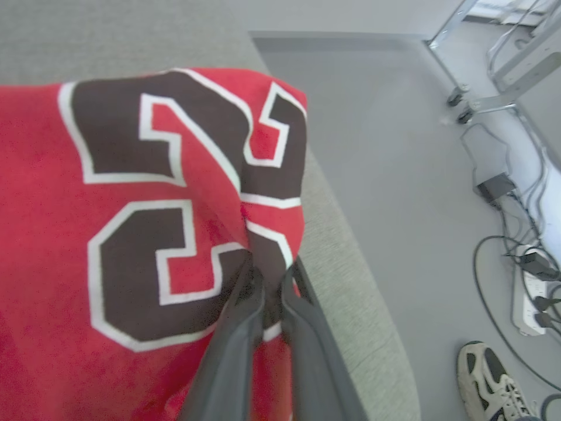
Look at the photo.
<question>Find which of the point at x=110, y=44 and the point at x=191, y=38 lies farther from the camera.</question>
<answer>The point at x=191, y=38</answer>
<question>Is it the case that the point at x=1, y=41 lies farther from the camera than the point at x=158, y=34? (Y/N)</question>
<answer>N</answer>
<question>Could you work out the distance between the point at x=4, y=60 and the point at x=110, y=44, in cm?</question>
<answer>Roughly 6.6 cm</answer>
